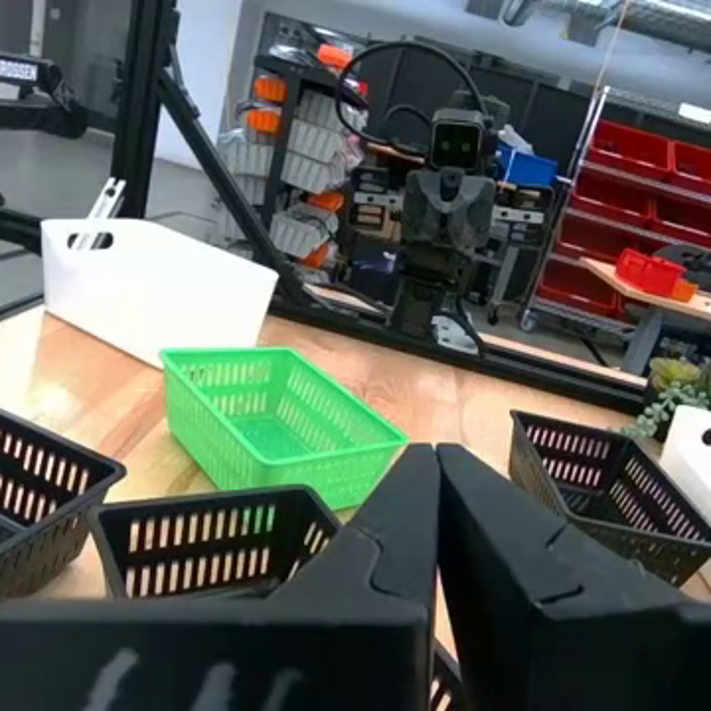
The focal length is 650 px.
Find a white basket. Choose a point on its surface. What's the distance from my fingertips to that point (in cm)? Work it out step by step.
Where the fingertips would meet: pixel (431, 470), depth ~ 10.9 cm
White basket: pixel (158, 293), depth ~ 50.5 cm
Ahead = object depth - fingertip depth = 50.5 - 10.9 = 39.6 cm
Right of the fingertips ~ -17.5 cm
Down from the fingertips ~ -7.1 cm
Straight-line distance = sqrt(ahead**2 + right**2 + down**2) = sqrt(39.6**2 + (-17.5)**2 + (-7.1)**2) = 43.9 cm
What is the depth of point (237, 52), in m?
3.888
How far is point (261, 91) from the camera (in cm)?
247.4
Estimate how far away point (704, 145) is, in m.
3.934
